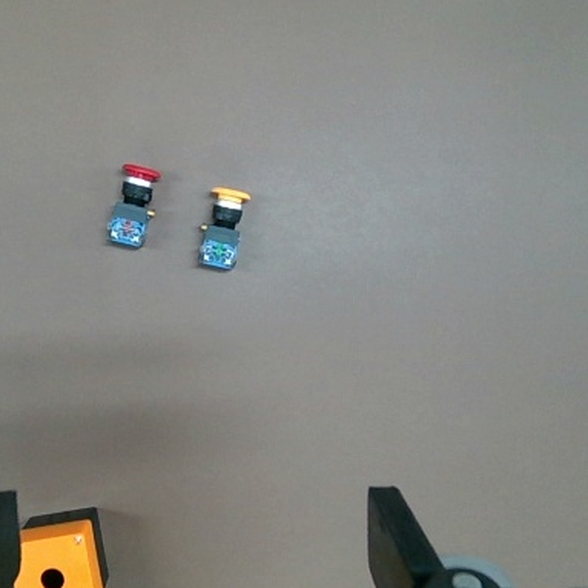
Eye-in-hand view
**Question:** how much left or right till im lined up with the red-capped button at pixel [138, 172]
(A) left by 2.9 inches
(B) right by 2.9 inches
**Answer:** (A)

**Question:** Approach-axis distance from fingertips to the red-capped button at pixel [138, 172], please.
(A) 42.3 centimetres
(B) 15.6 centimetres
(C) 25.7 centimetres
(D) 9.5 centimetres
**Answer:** (A)

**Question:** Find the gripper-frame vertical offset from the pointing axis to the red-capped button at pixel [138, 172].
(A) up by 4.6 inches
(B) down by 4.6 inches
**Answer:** (A)

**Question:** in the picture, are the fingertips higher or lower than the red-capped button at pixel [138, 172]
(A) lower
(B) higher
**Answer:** (A)

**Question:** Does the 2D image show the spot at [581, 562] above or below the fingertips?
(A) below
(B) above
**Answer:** (A)

